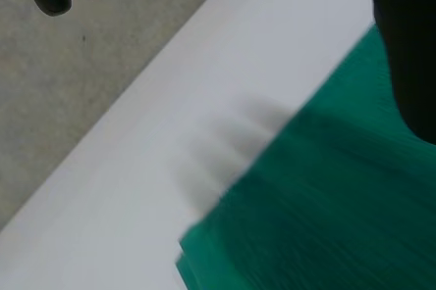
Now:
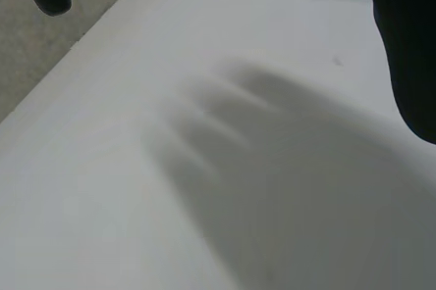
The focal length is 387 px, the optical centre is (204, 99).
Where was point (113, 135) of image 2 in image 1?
[170, 216]
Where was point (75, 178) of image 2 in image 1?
[127, 268]
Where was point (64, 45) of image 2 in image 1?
[104, 102]
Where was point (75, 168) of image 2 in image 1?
[126, 253]
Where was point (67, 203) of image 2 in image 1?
out of view
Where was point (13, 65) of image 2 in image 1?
[52, 125]
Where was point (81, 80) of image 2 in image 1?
[126, 143]
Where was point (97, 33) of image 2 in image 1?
[139, 90]
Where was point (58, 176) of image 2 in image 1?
[107, 263]
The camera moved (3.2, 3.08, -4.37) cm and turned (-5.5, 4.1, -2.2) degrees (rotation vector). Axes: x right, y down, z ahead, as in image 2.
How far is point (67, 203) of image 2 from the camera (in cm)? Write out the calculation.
Match in image 1: out of view, so can't triangulate
Depth by eye ≈ 34.6 cm
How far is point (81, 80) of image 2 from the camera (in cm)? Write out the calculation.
Match in image 1: (126, 143)
Lens distortion: small
With the camera's turn undone = (126, 143) rotated by (5.5, -4.1, 2.2) degrees = (96, 103)
Shift in y = 103 - 80 = 23 px
Pixels from centre = 103 - 99 = 4 px
Depth = (focal length × move down - pixels from centre × move ahead) / shift = (387 × 3.08 - 4 × (-4.37)) / 23 = (1191.96 - (-17.48)) / 23 = 1209.44 / 23 = 52.6 cm
